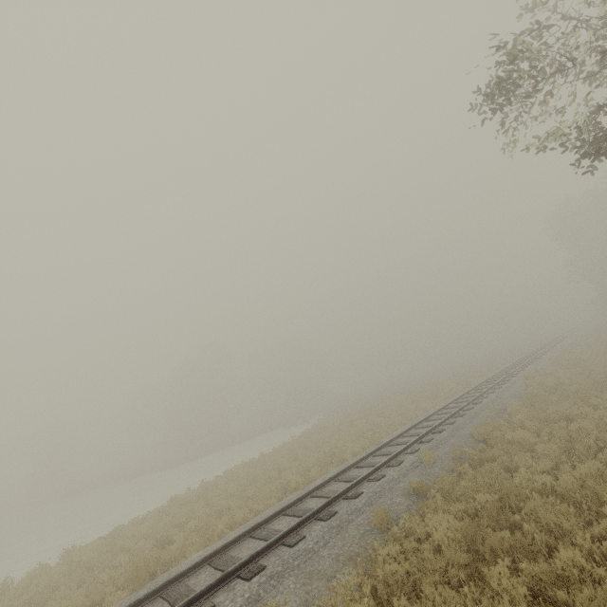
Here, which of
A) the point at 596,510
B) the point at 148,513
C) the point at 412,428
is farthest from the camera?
the point at 148,513

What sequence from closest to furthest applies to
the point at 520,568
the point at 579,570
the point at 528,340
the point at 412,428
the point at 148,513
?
the point at 579,570, the point at 520,568, the point at 412,428, the point at 148,513, the point at 528,340

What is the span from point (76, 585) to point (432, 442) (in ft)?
44.1

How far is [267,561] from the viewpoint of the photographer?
7.05 m

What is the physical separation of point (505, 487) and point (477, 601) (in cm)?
339

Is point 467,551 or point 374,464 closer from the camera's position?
point 467,551

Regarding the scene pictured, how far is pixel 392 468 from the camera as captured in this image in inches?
421

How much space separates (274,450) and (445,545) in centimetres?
1911

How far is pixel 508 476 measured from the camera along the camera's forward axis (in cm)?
844

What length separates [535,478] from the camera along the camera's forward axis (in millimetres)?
7621

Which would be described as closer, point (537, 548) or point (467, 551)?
point (537, 548)

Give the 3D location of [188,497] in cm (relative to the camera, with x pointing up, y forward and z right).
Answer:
(-1142, 1788, -679)

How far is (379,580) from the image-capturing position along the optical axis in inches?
216

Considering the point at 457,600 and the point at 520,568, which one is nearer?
the point at 457,600

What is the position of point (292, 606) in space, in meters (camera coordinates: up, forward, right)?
(-5.53, 5.54, -0.20)

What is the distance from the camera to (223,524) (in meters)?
11.5
